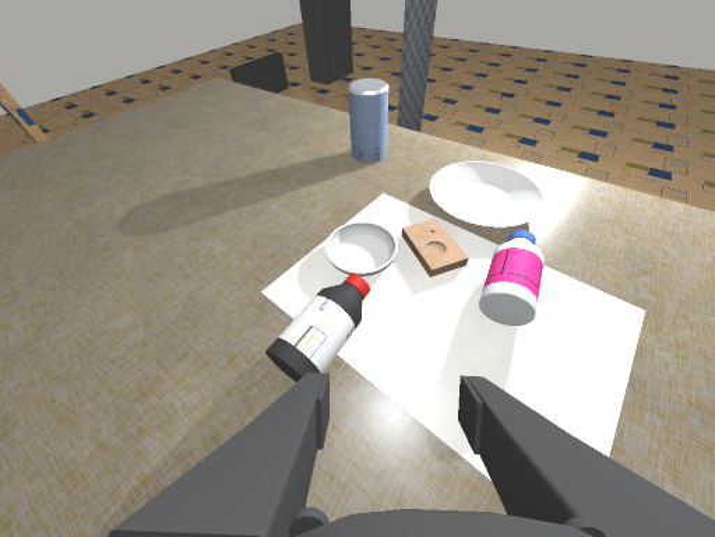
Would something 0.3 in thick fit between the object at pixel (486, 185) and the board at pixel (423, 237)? yes
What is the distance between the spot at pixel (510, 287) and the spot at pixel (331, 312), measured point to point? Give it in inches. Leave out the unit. 7.0
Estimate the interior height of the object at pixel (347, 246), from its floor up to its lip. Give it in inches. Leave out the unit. 0.6
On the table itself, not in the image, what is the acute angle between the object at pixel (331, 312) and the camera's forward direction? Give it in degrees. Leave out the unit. 37
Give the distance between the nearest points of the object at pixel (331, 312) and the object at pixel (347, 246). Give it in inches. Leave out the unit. 0.7
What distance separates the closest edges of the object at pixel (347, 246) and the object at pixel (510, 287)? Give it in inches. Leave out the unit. 4.3
